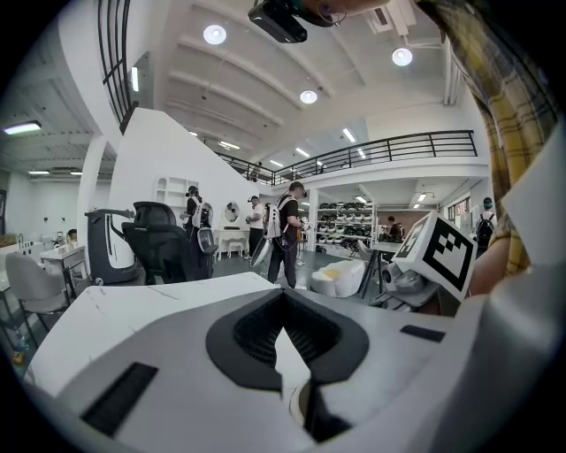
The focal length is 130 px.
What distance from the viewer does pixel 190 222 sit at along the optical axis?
6.154 ft

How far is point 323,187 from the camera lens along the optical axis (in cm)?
444.7

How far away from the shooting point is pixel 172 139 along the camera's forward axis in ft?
7.51

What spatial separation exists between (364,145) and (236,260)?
5.06 metres

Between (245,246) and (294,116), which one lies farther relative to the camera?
(294,116)

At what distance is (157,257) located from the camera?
674 millimetres

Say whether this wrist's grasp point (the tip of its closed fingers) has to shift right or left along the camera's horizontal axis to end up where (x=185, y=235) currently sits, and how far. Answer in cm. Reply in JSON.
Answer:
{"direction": "left", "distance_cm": 55.6}

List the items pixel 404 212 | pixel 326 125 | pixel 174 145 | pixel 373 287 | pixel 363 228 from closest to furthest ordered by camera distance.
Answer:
pixel 373 287
pixel 174 145
pixel 363 228
pixel 326 125
pixel 404 212

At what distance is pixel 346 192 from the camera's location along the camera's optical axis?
4.91 meters

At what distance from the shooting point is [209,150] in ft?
9.80

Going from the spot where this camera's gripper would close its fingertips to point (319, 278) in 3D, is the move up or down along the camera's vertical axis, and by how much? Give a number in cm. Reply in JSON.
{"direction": "down", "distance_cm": 78.6}

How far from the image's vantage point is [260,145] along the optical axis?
7.21 m

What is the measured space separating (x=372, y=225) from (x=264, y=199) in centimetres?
475.6

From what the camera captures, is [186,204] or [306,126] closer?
[186,204]

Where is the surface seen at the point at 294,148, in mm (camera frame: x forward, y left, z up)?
(6764, -784, 4271)

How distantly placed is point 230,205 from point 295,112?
519.3cm

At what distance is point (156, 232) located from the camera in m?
0.58

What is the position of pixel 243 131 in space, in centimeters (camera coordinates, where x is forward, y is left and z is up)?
(607.1, 195.4, 496.7)

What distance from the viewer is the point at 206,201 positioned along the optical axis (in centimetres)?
298.6

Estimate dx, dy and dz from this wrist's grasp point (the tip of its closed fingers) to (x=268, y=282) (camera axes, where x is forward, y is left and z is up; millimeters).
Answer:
(409, 58, -181)

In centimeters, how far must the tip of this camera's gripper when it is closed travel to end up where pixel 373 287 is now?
278.3

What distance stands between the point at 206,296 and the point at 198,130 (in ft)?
26.70

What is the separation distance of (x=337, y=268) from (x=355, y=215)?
2.44 metres

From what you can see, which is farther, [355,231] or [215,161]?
[355,231]

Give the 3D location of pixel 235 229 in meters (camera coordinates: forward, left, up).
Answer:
(3.561, 1.237, -0.116)

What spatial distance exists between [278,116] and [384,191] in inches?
220.76

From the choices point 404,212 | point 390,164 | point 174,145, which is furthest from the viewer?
point 404,212
